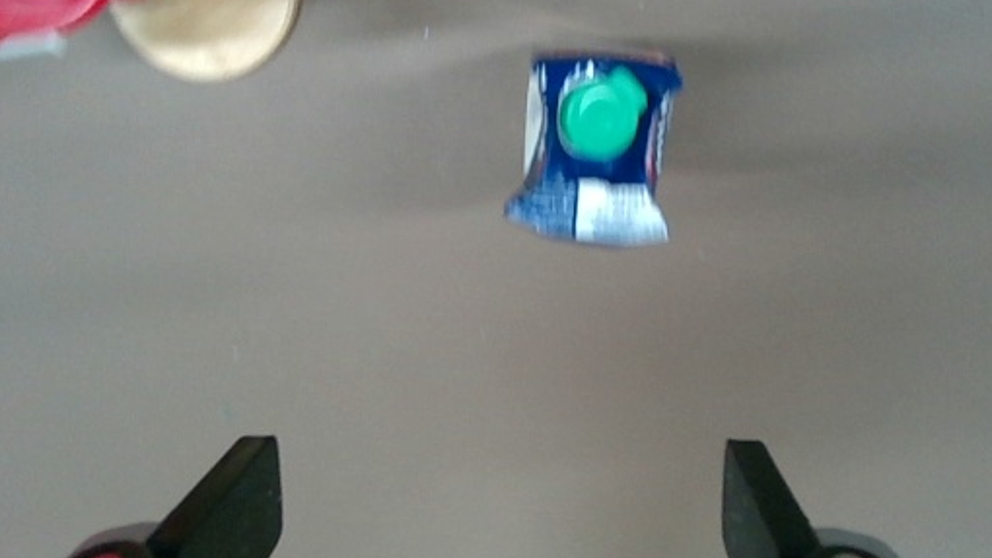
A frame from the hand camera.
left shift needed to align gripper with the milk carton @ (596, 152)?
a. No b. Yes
a
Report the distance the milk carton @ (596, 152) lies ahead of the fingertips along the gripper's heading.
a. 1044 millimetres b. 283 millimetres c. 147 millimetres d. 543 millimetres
c
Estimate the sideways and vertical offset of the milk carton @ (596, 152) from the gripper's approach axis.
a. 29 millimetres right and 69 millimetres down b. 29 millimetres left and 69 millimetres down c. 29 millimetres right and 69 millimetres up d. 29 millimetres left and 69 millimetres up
c
